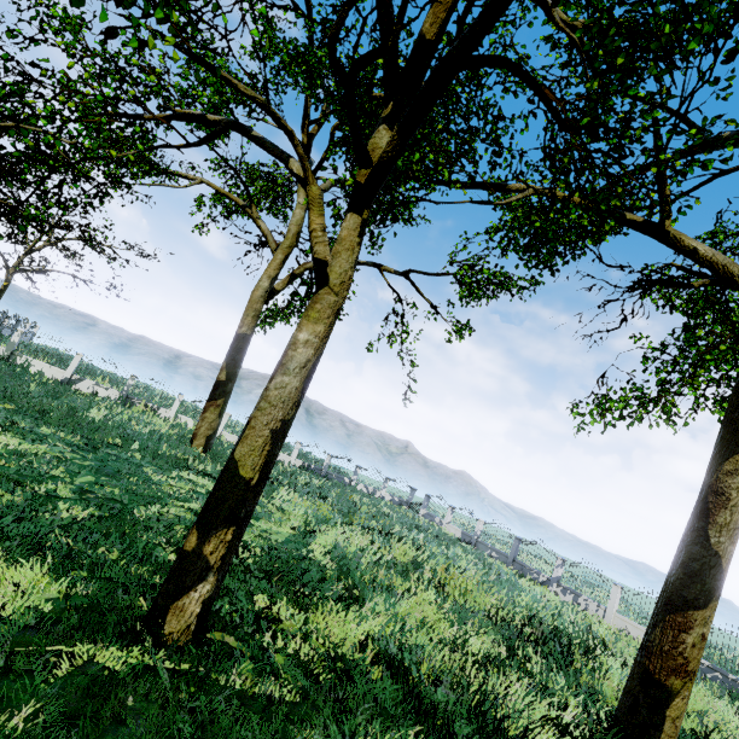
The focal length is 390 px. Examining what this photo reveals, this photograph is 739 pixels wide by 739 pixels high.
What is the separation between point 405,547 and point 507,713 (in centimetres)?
915

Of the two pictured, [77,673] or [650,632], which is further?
[650,632]

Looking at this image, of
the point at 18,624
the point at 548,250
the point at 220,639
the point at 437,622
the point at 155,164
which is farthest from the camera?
the point at 155,164

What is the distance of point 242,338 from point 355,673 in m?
17.1

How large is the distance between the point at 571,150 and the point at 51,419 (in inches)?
703

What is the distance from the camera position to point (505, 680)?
781cm

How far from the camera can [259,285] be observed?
21.1 metres

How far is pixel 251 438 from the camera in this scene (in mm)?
6230

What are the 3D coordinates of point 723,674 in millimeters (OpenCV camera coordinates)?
(14566, 12531, 15944)

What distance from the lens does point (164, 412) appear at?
87.8 ft

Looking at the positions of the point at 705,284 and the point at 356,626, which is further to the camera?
the point at 705,284

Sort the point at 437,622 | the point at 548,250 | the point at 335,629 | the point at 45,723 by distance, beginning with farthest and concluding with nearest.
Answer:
the point at 548,250 → the point at 437,622 → the point at 335,629 → the point at 45,723

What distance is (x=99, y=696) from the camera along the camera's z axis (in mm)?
3928

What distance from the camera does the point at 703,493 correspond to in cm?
761

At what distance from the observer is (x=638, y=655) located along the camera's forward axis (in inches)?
290

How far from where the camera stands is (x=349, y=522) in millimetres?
18463

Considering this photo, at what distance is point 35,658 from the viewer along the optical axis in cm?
418

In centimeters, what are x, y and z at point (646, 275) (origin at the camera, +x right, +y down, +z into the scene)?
(836, -283, 1167)

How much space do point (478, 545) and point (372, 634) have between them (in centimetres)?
2283

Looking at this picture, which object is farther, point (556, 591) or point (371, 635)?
point (556, 591)

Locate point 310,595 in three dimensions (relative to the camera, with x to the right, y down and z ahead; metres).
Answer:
(-1.29, 4.98, 8.52)

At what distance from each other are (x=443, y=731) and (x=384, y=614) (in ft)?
11.4

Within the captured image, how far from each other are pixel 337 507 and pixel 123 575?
14.2m
